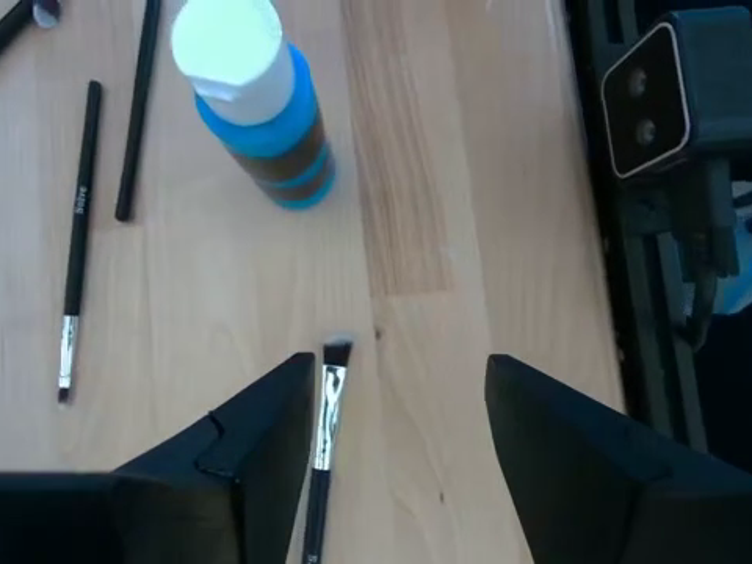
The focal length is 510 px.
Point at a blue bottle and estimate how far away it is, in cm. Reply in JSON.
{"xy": [245, 68], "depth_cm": 11.8}
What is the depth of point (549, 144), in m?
0.213
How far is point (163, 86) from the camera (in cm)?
22.5
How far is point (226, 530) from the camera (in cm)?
5.6
